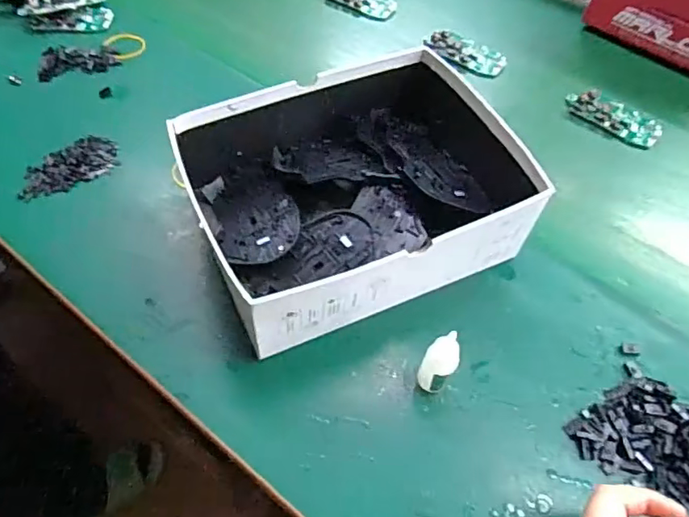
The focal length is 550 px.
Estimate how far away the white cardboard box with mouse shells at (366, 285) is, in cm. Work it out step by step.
Opposite edges: (213, 259), (517, 137)
Actual size ≈ 27.4 cm
Size in the image = √((517 - 213)² + (259 - 137)²) = 328 px
Distance from the camera = focal length · actual size / size in the image = 550 · 27.4 / 328 = 45.9 cm
